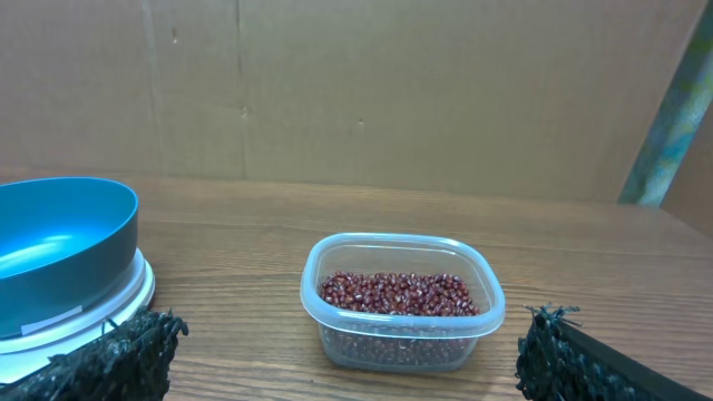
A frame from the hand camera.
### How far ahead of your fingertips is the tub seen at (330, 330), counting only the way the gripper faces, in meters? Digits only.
0.130

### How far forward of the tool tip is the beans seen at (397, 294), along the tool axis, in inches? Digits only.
7.0

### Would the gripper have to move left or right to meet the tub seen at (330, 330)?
left

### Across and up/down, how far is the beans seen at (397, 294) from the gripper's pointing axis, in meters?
right 0.037 and down 0.133

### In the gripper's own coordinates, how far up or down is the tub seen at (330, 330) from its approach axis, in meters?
down 0.128

